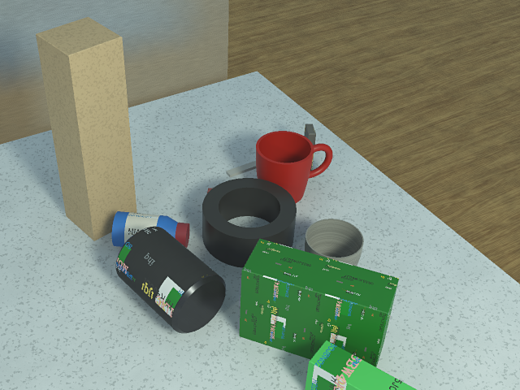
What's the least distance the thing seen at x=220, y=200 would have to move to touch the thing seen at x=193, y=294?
4.6 cm
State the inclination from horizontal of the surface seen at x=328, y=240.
79 deg
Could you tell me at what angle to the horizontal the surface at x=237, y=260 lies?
90 deg
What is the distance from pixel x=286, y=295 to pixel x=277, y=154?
30.7 cm
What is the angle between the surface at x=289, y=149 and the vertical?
4 deg
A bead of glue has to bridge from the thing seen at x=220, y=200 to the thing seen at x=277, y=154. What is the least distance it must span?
0.8 cm
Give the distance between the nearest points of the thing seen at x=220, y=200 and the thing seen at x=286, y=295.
5.8 cm
